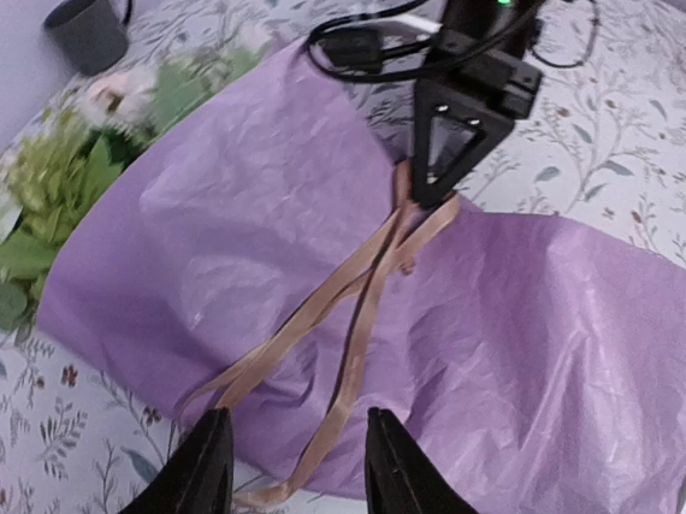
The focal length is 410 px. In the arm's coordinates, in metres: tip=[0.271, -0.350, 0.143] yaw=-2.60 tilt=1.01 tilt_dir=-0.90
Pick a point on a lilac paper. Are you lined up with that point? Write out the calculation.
Lilac paper: pixel (530, 346)
Where the gripper would land, going straight down: (342, 436)
Error right in the picture ≈ 0.094 m
Error up in the picture ≈ 0.032 m
Picture right, in the arm's axes = (cos(yaw), sin(yaw)) = (cos(-2.60), sin(-2.60)) = (-0.857, -0.516)
Picture up, in the arm's axes = (-sin(yaw), cos(yaw)) = (0.516, -0.857)
Move = error right * picture right + error up * picture up = 0.094 * (-0.857, -0.516) + 0.032 * (0.516, -0.857) = (-0.064, -0.076) m
New position = tip + move = (0.271, -0.350) + (-0.064, -0.076) = (0.207, -0.426) m
Length of the move = sqrt((-0.064)^2 + (-0.076)^2) = 0.099 m
Lined up (within 0.02 m)? 0.099 >= 0.02, so no
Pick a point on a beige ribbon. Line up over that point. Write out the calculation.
Beige ribbon: pixel (390, 249)
Where the gripper would land, going straight down: (342, 436)
Error right in the picture ≈ 0.032 m
Error up in the picture ≈ 0.106 m
Picture right, in the arm's axes = (cos(yaw), sin(yaw)) = (cos(-2.60), sin(-2.60)) = (-0.857, -0.516)
Picture up, in the arm's axes = (-sin(yaw), cos(yaw)) = (0.516, -0.857)
Move = error right * picture right + error up * picture up = 0.032 * (-0.857, -0.516) + 0.106 * (0.516, -0.857) = (0.027, -0.107) m
New position = tip + move = (0.271, -0.350) + (0.027, -0.107) = (0.298, -0.457) m
Length of the move = sqrt(0.027^2 + (-0.107)^2) = 0.110 m
Lined up before the move (within 0.02 m)? 0.110 >= 0.02, so no
